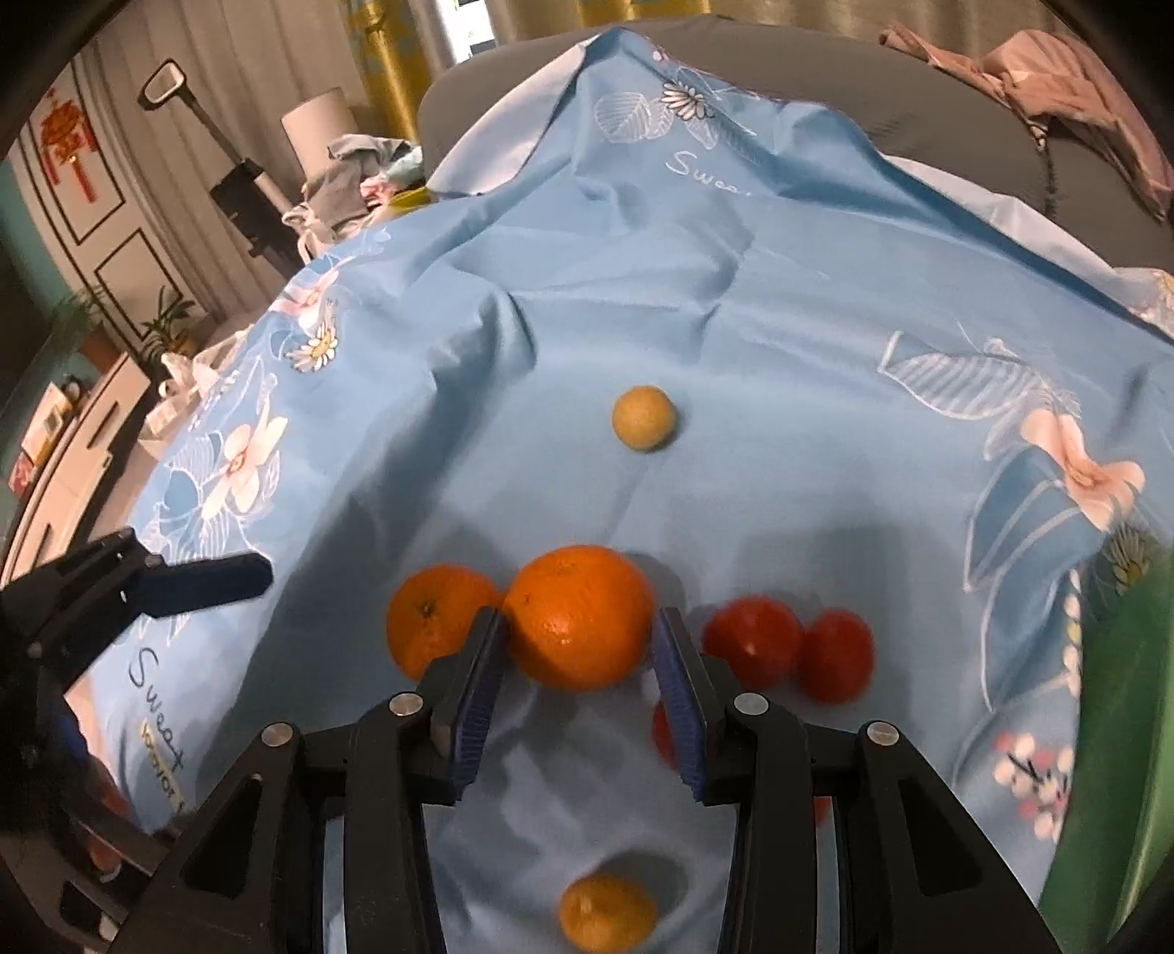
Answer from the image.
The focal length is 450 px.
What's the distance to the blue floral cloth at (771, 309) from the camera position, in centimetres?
18.2 centimeters
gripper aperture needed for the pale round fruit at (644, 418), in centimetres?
2.7 centimeters
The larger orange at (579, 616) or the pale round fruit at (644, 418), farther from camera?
the pale round fruit
